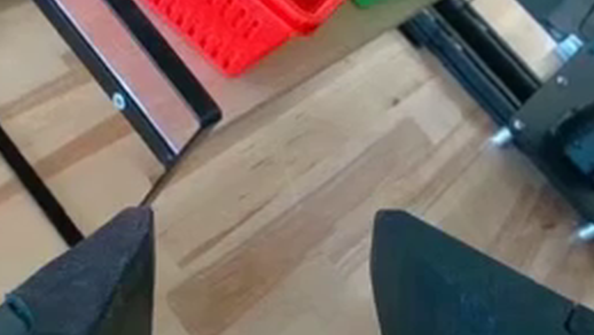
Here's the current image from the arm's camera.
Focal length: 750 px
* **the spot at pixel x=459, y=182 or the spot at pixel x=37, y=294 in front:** The spot at pixel x=37, y=294.
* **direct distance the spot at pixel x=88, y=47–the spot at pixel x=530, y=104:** 484 mm.
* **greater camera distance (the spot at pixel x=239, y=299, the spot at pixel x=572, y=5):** The spot at pixel x=572, y=5.
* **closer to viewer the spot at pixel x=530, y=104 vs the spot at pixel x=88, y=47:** The spot at pixel x=88, y=47.
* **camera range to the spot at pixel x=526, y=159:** 681 mm.
